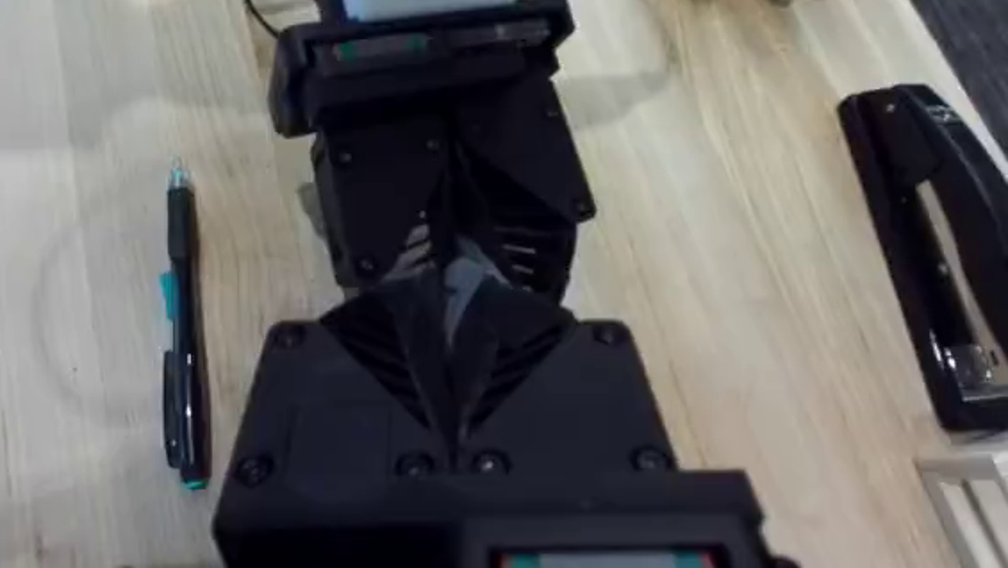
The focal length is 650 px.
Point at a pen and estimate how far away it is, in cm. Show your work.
Pixel: (184, 400)
Edges: (176, 161), (188, 486)
Span in the image = sqrt((188 - 176)^2 + (486 - 161)^2) = 325 px
True span: about 14.6 cm
Distance = focal length * true span / span in the image = 650 * 14.6 / 325 = 29.2 cm
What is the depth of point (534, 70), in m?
0.23
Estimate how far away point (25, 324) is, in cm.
27.6
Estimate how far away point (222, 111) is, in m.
0.32
